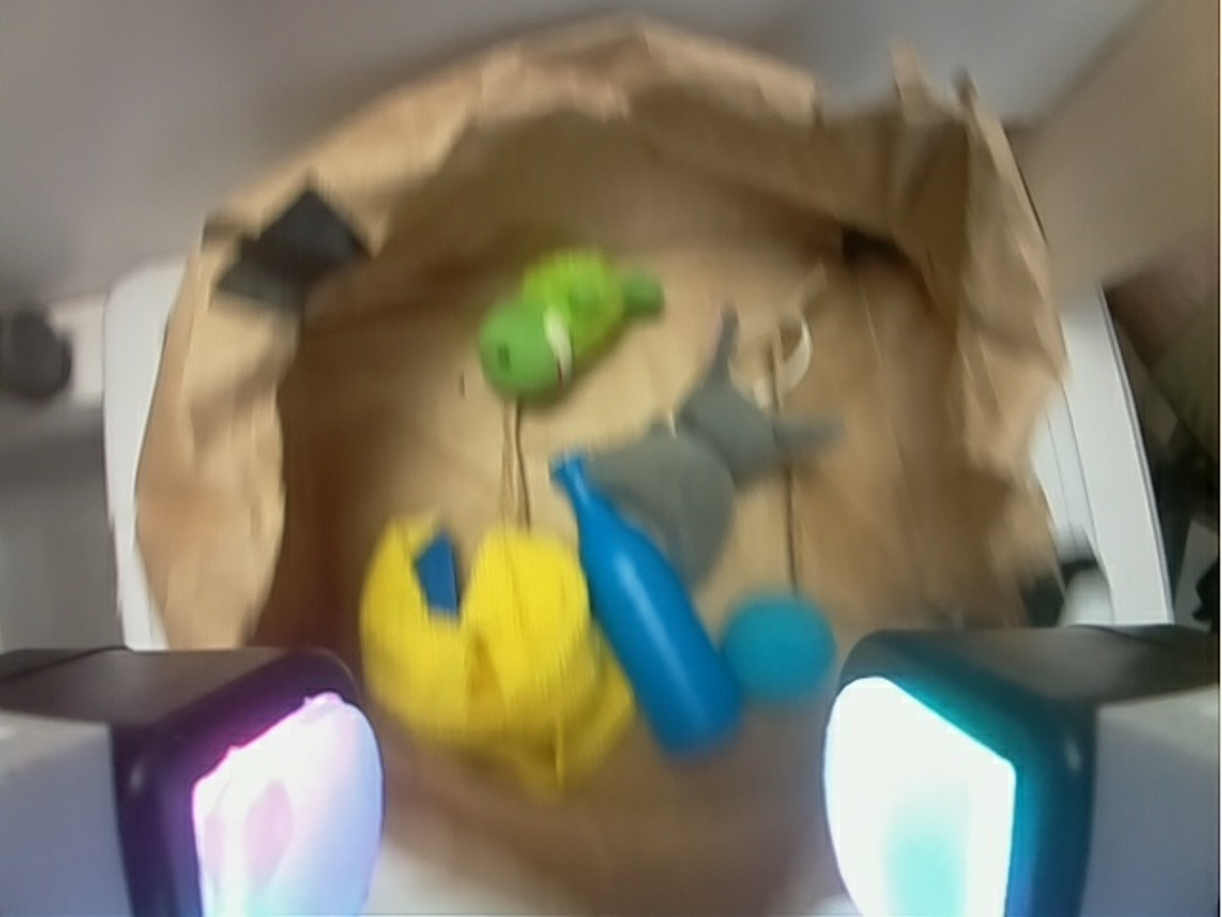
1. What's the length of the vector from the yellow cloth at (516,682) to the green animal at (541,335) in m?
Estimated: 0.117 m.
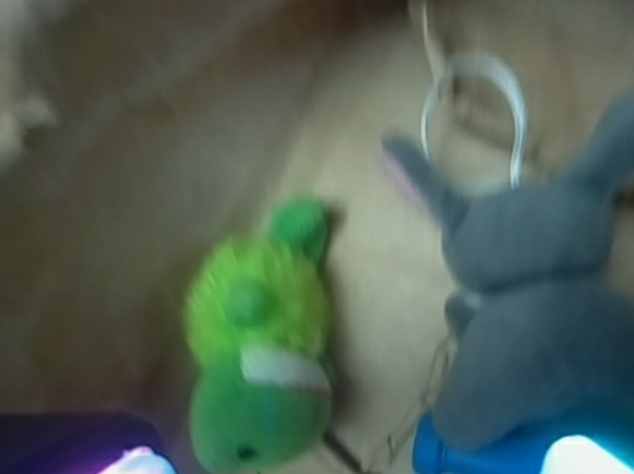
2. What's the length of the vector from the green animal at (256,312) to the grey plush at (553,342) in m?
Estimated: 0.069 m.
